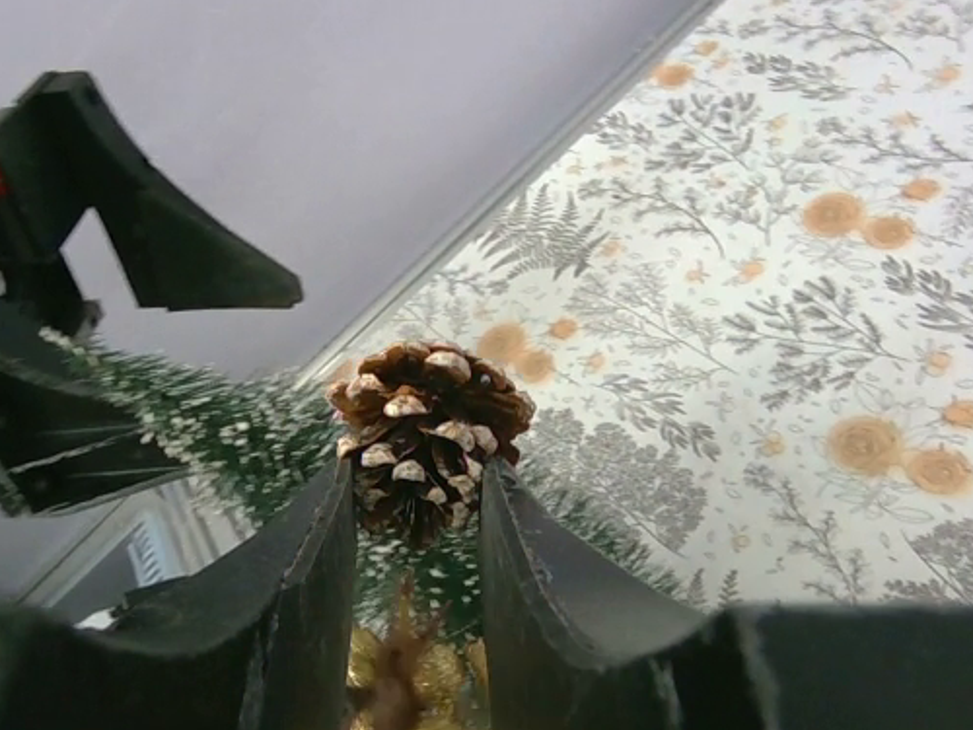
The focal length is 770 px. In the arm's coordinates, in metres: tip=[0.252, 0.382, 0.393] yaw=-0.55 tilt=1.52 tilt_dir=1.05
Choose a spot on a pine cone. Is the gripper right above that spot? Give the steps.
Pine cone: at (429, 411)
Where the gripper would land: (413, 481)
Error right in the picture ~ 0.006 m
Error up in the picture ~ 0.013 m
Picture right, in the arm's axes = (cos(yaw), sin(yaw)) = (cos(-0.55), sin(-0.55)) = (0.853, -0.523)
Picture up, in the arm's axes = (-sin(yaw), cos(yaw)) = (0.523, 0.853)
Move = error right * picture right + error up * picture up = 0.006 * (0.853, -0.523) + 0.013 * (0.523, 0.853) = (0.012, 0.008) m
Target = tip + move = (0.252, 0.382) + (0.012, 0.008) = (0.264, 0.390) m
Length of the move = sqrt(0.012**2 + 0.008**2) = 0.014 m
Lined up (within 0.02 m)? 0.014 < 0.02, so yes
